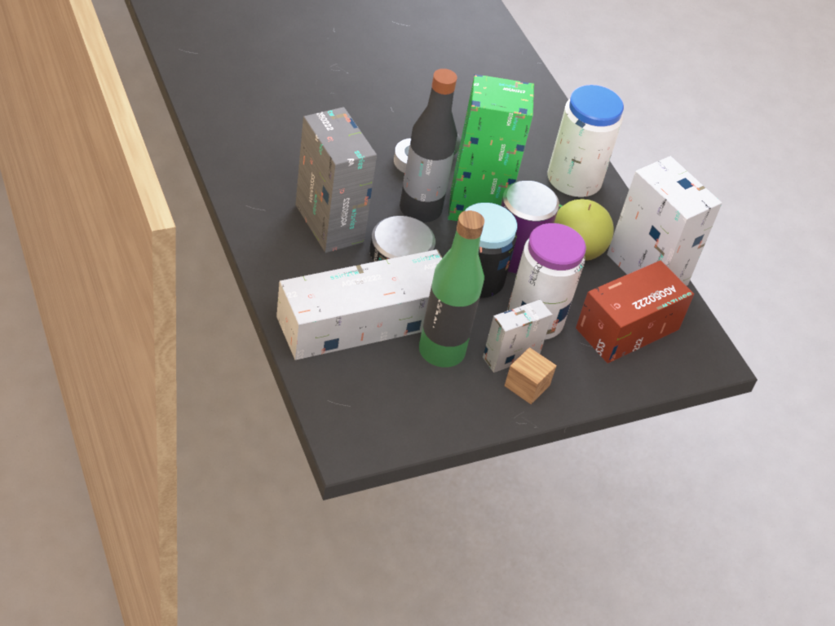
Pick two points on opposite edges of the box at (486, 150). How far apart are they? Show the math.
Physical span ~ 8.2 cm
Endpoints: (460, 145), (521, 157)
Span in pixels = sqrt((521 - 460)**2 + (157 - 145)**2) = 62 px
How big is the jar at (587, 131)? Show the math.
Physical span ~ 16.0 cm
Endpoints: (568, 195), (602, 87)
Span in pixels = sqrt((602 - 568)**2 + (195 - 87)**2) = 113 px
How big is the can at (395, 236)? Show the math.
Physical span ~ 8.4 cm
Endpoints: (371, 241), (431, 230)
Span in pixels = sqrt((431 - 371)**2 + (241 - 230)**2) = 61 px
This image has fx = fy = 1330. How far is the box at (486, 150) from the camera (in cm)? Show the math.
Depth = focal length * physical span / span in pixels = 1330 * 8.2 / 62 = 175.9 cm
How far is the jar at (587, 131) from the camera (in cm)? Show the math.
Depth = focal length * physical span / span in pixels = 1330 * 16.0 / 113 = 188.3 cm
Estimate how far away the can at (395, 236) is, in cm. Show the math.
Depth = focal length * physical span / span in pixels = 1330 * 8.4 / 61 = 183.1 cm
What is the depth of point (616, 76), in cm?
317.4
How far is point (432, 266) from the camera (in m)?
1.69
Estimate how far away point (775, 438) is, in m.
2.50
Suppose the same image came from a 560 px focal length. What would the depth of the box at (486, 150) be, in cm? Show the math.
Depth = focal length * physical span / span in pixels = 560 * 8.2 / 62 = 74.1 cm
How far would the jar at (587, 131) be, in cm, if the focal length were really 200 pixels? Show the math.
Depth = focal length * physical span / span in pixels = 200 * 16.0 / 113 = 28.3 cm
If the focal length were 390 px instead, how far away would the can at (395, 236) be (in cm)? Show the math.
Depth = focal length * physical span / span in pixels = 390 * 8.4 / 61 = 53.7 cm
